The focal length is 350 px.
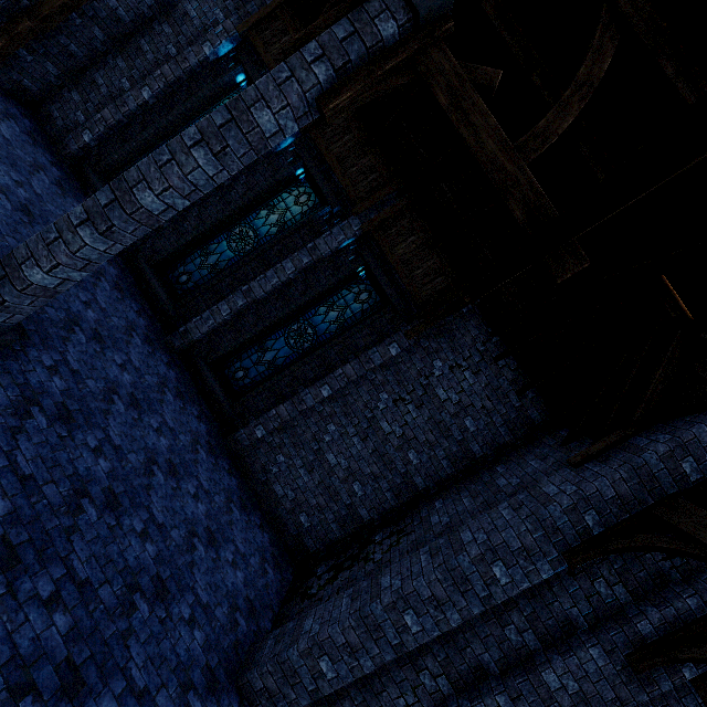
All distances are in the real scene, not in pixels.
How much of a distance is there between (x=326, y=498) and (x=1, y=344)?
6740 millimetres

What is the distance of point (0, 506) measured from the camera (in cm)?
405

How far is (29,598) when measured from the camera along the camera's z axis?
12.6 feet

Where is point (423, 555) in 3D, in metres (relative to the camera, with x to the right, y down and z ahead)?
(1.14, 3.28, 5.75)

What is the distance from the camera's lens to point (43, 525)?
4340mm

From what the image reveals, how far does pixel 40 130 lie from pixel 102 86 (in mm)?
2012

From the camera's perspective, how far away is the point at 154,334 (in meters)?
8.84

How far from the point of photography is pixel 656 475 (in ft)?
16.1

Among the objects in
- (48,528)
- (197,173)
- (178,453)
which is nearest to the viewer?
(197,173)

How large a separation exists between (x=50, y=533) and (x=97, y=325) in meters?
4.23

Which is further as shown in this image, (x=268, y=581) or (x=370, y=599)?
(x=268, y=581)

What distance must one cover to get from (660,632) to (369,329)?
7.06 meters

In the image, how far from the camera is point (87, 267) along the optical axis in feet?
14.7

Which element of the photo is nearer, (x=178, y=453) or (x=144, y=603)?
(x=144, y=603)

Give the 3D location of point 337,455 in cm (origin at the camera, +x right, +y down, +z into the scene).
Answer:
(-39, 250, 865)

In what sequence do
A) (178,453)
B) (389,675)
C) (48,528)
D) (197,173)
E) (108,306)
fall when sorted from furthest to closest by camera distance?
(108,306), (178,453), (389,675), (48,528), (197,173)

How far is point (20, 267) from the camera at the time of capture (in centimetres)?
418

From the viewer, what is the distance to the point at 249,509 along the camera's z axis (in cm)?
833

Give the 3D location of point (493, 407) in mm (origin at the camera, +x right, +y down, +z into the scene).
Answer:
(3280, 1257, 8297)

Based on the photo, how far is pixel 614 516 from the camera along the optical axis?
4.95 m

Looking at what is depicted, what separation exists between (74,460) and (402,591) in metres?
5.19

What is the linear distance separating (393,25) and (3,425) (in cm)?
671
